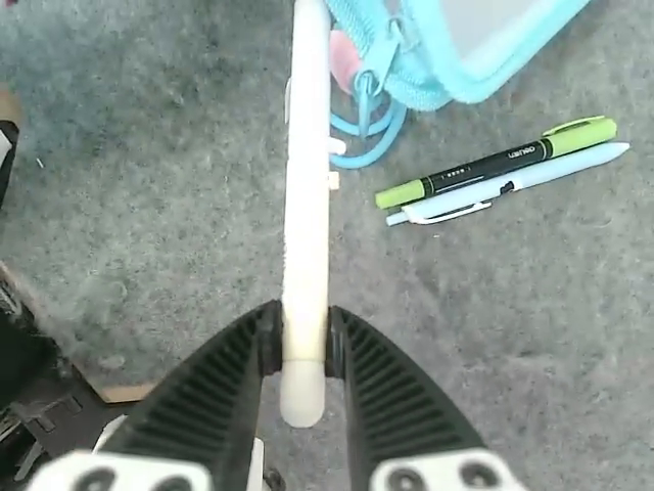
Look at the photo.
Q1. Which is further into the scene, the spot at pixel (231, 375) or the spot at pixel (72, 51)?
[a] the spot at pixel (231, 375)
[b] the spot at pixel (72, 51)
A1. [b] the spot at pixel (72, 51)

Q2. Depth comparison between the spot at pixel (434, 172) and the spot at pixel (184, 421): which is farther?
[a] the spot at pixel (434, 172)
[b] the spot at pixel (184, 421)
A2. [a] the spot at pixel (434, 172)

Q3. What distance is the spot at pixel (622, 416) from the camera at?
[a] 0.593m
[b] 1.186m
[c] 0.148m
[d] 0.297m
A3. [d] 0.297m

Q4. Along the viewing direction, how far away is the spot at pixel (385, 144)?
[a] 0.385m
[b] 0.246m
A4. [b] 0.246m

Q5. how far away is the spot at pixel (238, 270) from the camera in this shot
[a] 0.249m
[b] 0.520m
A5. [a] 0.249m

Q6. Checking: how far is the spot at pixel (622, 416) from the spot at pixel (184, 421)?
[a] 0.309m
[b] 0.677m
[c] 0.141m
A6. [a] 0.309m

